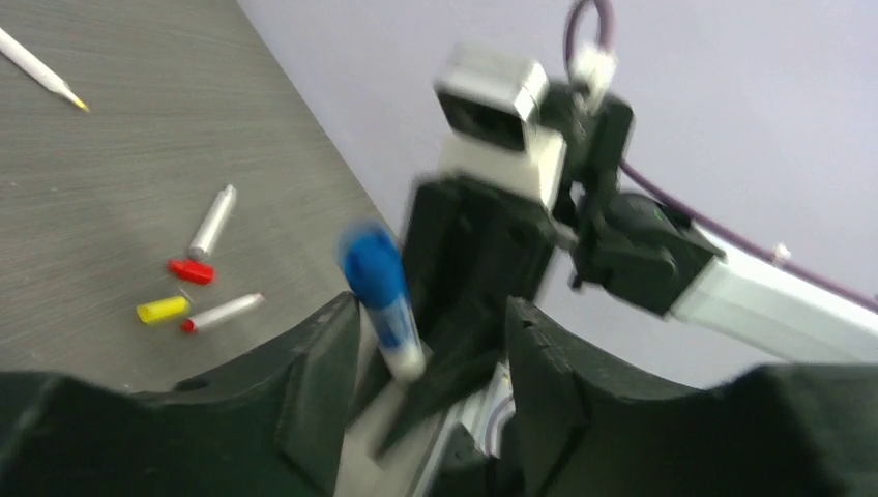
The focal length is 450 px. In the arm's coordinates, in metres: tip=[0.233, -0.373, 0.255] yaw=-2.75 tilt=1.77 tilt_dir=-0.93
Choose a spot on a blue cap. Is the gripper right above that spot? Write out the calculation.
Blue cap: at (375, 274)
Where the gripper would land: (397, 327)
Offset right in the image ≈ -0.023 m
Offset up in the image ≈ -0.007 m, ignoring height (the point only appears above the landing spot because of the viewpoint)
Image right, in the arm's axes = (cos(yaw), sin(yaw)) = (cos(-2.75), sin(-2.75)) = (-0.924, -0.382)
Image up, in the arm's axes = (-sin(yaw), cos(yaw)) = (0.382, -0.924)
Move = offset right · image right + offset up · image up = -0.023 · (-0.924, -0.382) + (-0.007) · (0.382, -0.924) = (0.019, 0.015) m
Target = tip + move = (0.233, -0.373) + (0.019, 0.015) = (0.252, -0.358) m
Distance to move = √(0.019² + 0.015²) = 0.024 m
Lined up (within 0.02 m)? 0.024 ≥ 0.02, so no
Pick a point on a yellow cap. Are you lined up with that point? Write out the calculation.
Yellow cap: at (163, 309)
Where the gripper would land: (397, 327)
Offset right in the image ≈ -0.044 m
Offset up in the image ≈ 0.132 m
Image right, in the arm's axes = (cos(yaw), sin(yaw)) = (cos(-2.75), sin(-2.75)) = (-0.924, -0.382)
Image up, in the arm's axes = (-sin(yaw), cos(yaw)) = (0.382, -0.924)
Move = offset right · image right + offset up · image up = -0.044 · (-0.924, -0.382) + 0.132 · (0.382, -0.924) = (0.091, -0.105) m
Target = tip + move = (0.233, -0.373) + (0.091, -0.105) = (0.324, -0.478) m
Distance to move = √(0.091² + (-0.105)²) = 0.139 m
Lined up (within 0.02 m)? 0.139 ≥ 0.02, so no
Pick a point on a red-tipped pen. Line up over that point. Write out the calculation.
Red-tipped pen: at (223, 312)
Where the gripper would land: (397, 327)
Offset right in the image ≈ -0.007 m
Offset up in the image ≈ 0.164 m
Image right, in the arm's axes = (cos(yaw), sin(yaw)) = (cos(-2.75), sin(-2.75)) = (-0.924, -0.382)
Image up, in the arm's axes = (-sin(yaw), cos(yaw)) = (0.382, -0.924)
Move = offset right · image right + offset up · image up = -0.007 · (-0.924, -0.382) + 0.164 · (0.382, -0.924) = (0.069, -0.149) m
Target = tip + move = (0.233, -0.373) + (0.069, -0.149) = (0.302, -0.522) m
Distance to move = √(0.069² + (-0.149)²) = 0.164 m
Lined up already (within 0.02 m)? 0.164 ≥ 0.02, so no
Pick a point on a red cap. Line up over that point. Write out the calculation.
Red cap: at (193, 271)
Where the gripper would land: (397, 327)
Offset right in the image ≈ -0.044 m
Offset up in the image ≈ 0.173 m
Image right, in the arm's axes = (cos(yaw), sin(yaw)) = (cos(-2.75), sin(-2.75)) = (-0.924, -0.382)
Image up, in the arm's axes = (-sin(yaw), cos(yaw)) = (0.382, -0.924)
Move = offset right · image right + offset up · image up = -0.044 · (-0.924, -0.382) + 0.173 · (0.382, -0.924) = (0.107, -0.143) m
Target = tip + move = (0.233, -0.373) + (0.107, -0.143) = (0.340, -0.516) m
Distance to move = √(0.107² + (-0.143)²) = 0.179 m
Lined up already (within 0.02 m)? 0.179 ≥ 0.02, so no
